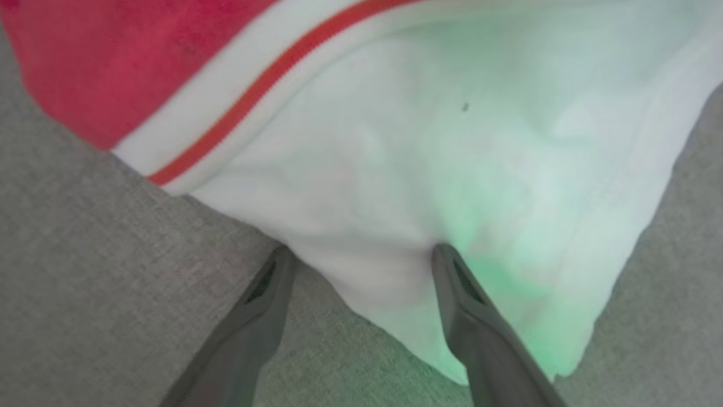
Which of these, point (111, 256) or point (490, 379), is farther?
point (111, 256)

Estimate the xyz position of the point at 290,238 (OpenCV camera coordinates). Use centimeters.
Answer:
(-1.9, 0.9, 9.2)

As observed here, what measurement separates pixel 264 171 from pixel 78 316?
0.07m

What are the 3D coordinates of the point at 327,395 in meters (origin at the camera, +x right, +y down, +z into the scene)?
(-0.011, 0.061, 0.111)

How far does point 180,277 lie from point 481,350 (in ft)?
0.26

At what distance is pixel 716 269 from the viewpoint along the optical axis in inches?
4.88

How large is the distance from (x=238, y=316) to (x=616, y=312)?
4.82 inches

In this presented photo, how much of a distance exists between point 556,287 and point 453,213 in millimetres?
40

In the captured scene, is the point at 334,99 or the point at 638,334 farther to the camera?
the point at 638,334

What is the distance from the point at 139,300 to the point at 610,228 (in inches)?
5.38

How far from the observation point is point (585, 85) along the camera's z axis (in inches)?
3.50

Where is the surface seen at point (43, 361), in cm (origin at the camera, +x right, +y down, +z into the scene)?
(-9.3, 4.7, 9.7)

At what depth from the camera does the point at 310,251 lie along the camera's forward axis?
93 mm

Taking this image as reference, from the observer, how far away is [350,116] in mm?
84

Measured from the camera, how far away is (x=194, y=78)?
0.240 feet

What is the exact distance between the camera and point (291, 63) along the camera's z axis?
0.08 metres

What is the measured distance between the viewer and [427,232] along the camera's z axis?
0.09 m

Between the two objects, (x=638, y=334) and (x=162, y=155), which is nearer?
(x=162, y=155)

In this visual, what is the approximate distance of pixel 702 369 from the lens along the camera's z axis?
0.432 ft

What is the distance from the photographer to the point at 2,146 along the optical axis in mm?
81

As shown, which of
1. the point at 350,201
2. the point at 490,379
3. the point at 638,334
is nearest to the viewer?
the point at 490,379

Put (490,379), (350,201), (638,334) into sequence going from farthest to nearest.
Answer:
(638,334) → (350,201) → (490,379)

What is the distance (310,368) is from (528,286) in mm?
70
